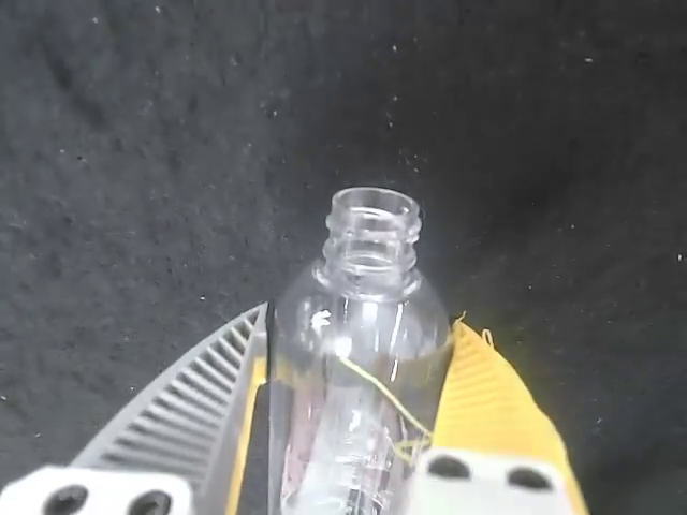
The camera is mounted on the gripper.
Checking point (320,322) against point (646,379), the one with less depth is point (320,322).
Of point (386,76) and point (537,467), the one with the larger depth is point (386,76).
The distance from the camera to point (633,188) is 14.6 cm.
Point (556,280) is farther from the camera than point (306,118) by 2.6 cm.
